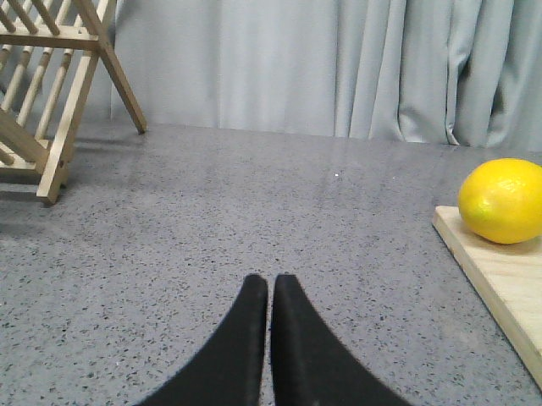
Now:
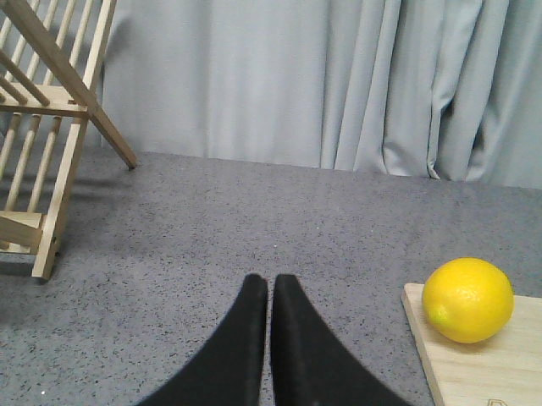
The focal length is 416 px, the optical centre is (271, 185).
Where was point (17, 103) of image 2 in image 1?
[27, 33]
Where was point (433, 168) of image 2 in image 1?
[451, 133]
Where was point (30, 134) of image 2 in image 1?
[39, 69]
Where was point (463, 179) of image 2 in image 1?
[484, 145]
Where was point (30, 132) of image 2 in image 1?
[40, 67]
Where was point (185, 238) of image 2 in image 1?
[197, 179]
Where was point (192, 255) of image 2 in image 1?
[206, 190]
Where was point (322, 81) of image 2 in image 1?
[334, 43]
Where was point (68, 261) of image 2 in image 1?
[75, 192]
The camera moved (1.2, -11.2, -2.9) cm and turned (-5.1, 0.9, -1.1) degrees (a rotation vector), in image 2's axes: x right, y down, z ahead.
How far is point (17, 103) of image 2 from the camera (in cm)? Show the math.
In image 1: (27, 33)
Lens distortion: small
Corrected for the turn = (27, 33) rotated by (5.1, -0.9, 1.1) degrees = (12, -17)
Disparity in y = -17 − 103 = -120 px
Pixels from centre = -17 − 185 = -202 px
Depth = (focal length × move down − pixels from centre × move ahead) ÷ disparity = (416 × (-11.2) − (-202) × (-2.9)) ÷ (-120) = (-4659.2 − 585.8) ÷ (-120) = -5245 ÷ (-120) = 43.7 cm
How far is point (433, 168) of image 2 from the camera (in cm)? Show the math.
In image 1: (451, 133)
Lens distortion: small
Corrected for the turn = (451, 133) rotated by (5.1, -0.9, 1.1) degrees = (447, 99)
Disparity in y = 99 − 168 = -69 px
Pixels from centre = 99 − 185 = -86 px
Depth = (focal length × move down − pixels from centre × move ahead) ÷ disparity = (416 × (-11.2) − (-86) × (-2.9)) ÷ (-69) = (-4659.2 − 249.4) ÷ (-69) = -4908.6 ÷ (-69) = 71.1 cm
